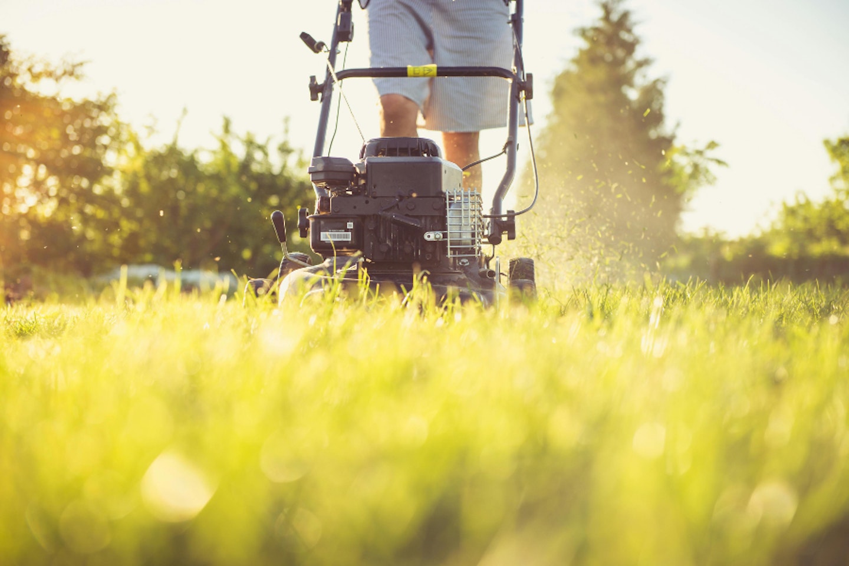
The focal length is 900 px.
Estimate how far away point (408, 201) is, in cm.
168.4
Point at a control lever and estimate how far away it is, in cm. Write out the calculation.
Location: (282, 236)
Endpoints: (272, 212), (299, 265)
Span in pixels = sqrt((299 - 272)^2 + (265 - 212)^2) = 59 px
Actual span ≈ 12.1 cm
Distance = focal length * actual span / span in pixels = 900 * 12.1 / 59 = 184.6 cm
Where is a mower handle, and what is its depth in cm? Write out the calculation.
Location: (426, 71)
Endpoints: (336, 73), (515, 73)
Span in pixels = 515 - 336 = 179 px
Actual span ≈ 37.8 cm
Distance = focal length * actual span / span in pixels = 900 * 37.8 / 179 = 190.1 cm
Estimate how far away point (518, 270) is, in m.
1.94
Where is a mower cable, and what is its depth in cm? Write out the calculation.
Location: (530, 145)
Endpoints: (515, 30), (521, 213)
Span in pixels = sqrt((521 - 515)^2 + (213 - 30)^2) = 183 px
Actual span ≈ 39.4 cm
Distance = focal length * actual span / span in pixels = 900 * 39.4 / 183 = 193.8 cm
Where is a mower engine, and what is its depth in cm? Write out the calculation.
Location: (397, 210)
Endpoints: (312, 181), (482, 233)
Span in pixels = sqrt((482 - 312)^2 + (233 - 181)^2) = 178 px
Actual span ≈ 33.4 cm
Distance = focal length * actual span / span in pixels = 900 * 33.4 / 178 = 168.9 cm
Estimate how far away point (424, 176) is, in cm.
168.9
